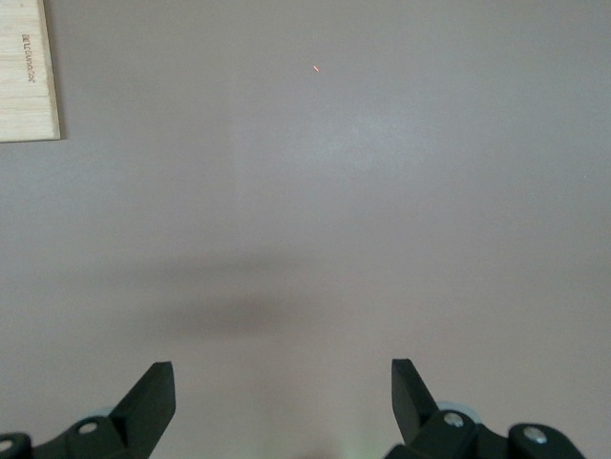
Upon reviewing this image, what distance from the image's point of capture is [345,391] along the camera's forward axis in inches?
25.54

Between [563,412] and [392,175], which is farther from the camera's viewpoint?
[563,412]

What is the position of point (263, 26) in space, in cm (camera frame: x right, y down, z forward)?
(-7.0, -32.2, 57.7)

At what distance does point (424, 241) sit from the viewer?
620 millimetres

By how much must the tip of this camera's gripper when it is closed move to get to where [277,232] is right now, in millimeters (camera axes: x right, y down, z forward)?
(-40, -57, 451)

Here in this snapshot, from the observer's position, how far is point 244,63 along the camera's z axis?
22.97 inches

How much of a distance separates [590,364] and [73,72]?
1.003 metres

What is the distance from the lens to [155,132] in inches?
23.35

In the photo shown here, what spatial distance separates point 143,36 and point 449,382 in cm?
76.9

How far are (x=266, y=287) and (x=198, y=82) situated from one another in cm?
35.0

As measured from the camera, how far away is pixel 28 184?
1.963 ft

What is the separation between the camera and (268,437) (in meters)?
0.656

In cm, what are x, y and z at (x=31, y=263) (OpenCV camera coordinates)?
(-46.3, 5.4, 61.4)

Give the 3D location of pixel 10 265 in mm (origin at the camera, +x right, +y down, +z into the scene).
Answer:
(-498, 57, 613)

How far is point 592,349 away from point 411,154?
473 mm

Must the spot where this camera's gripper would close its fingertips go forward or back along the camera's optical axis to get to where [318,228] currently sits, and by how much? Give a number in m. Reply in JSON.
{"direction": "forward", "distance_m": 0.451}

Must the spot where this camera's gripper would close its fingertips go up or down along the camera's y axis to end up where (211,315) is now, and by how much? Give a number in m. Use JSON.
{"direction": "down", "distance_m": 0.083}

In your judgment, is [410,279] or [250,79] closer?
[250,79]

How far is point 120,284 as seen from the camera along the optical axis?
62.1 cm

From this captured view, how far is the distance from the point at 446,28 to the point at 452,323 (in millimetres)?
486

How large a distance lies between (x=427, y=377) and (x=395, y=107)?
1.524 ft

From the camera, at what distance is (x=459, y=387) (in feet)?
2.135

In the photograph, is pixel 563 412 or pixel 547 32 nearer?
pixel 547 32

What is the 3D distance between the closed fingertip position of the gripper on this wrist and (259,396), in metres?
0.541

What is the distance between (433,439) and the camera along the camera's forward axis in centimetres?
10.0
